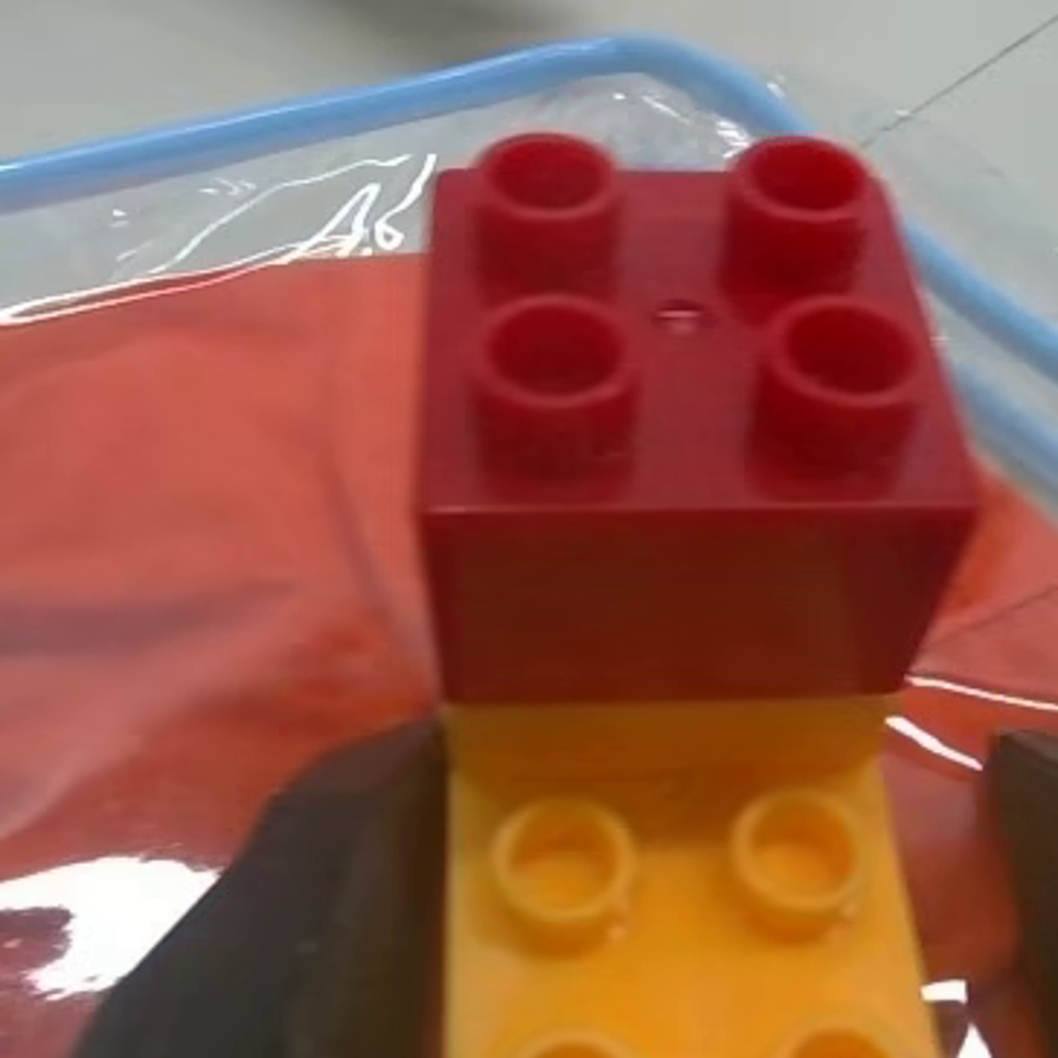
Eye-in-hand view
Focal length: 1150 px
estimated depth of the orange cloth at pixel x=65, y=574 - 107mm
estimated width of the red block at pixel x=699, y=472 - 35mm
depth to the red block at pixel x=699, y=472 - 71mm
